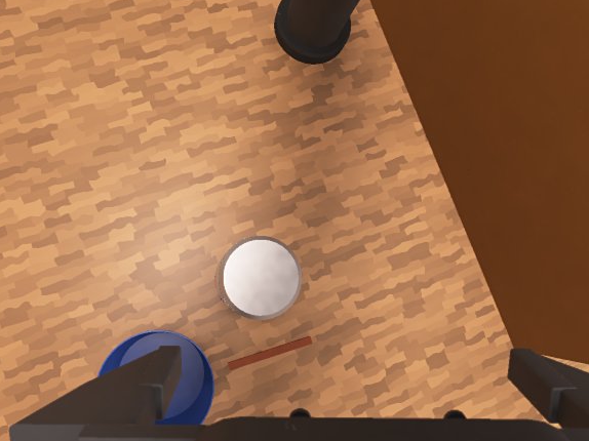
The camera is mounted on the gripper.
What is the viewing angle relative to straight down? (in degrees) 14
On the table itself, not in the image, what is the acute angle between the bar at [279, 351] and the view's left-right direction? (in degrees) 17
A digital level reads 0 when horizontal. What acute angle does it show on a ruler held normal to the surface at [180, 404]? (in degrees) 89
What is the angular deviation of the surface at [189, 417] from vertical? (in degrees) 7
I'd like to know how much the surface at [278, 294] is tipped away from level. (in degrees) 0
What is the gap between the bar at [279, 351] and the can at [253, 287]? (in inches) 1.7
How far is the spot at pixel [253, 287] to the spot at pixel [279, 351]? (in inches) 5.2
